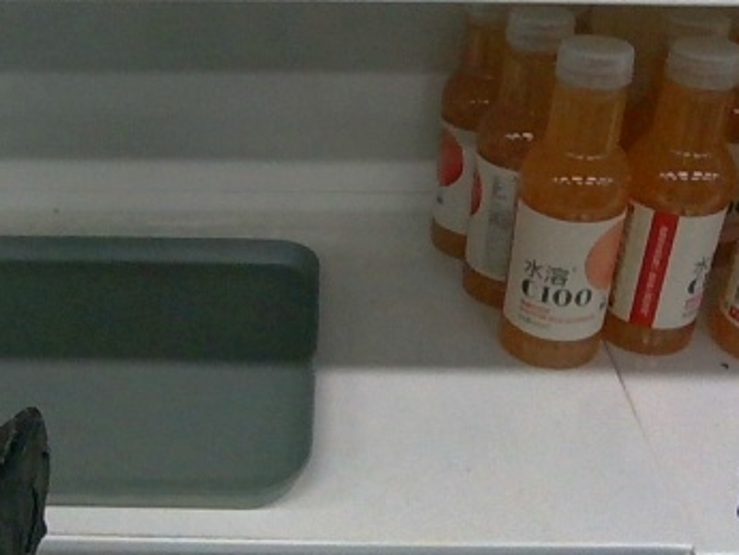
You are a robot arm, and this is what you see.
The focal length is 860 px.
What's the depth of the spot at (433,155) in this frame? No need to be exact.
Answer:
66 centimeters.
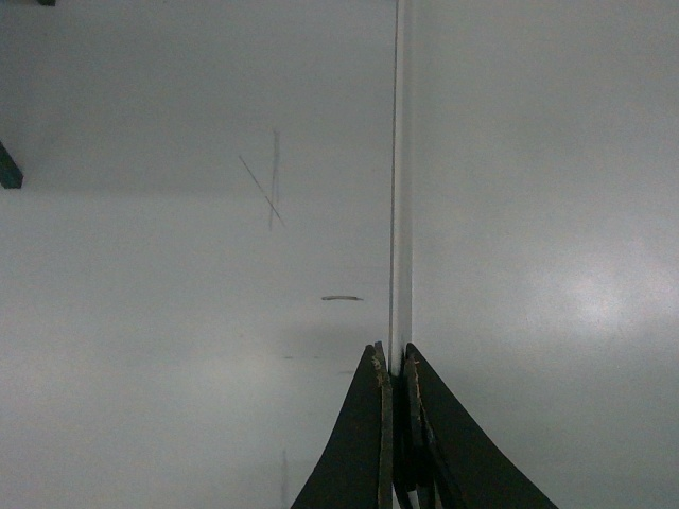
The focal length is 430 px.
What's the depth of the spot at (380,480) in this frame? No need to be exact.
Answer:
7 centimeters.
